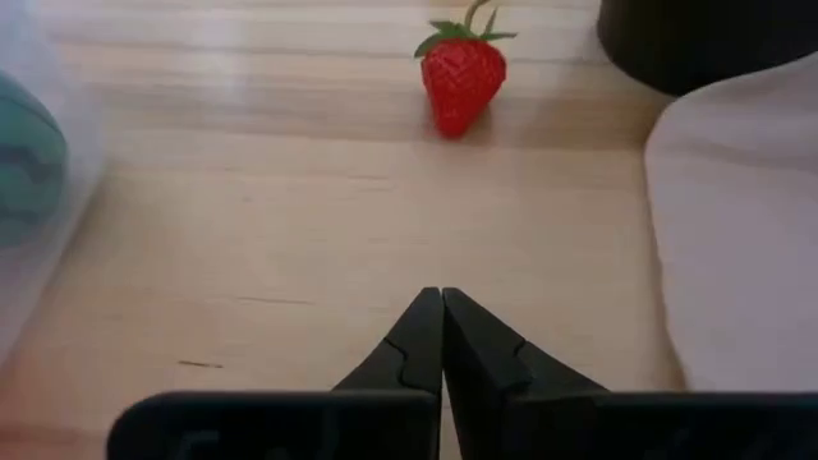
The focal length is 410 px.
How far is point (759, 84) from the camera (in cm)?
15.2
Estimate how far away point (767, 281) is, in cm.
13.1
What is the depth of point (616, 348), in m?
0.126
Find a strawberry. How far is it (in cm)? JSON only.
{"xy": [464, 63], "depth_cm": 14.9}
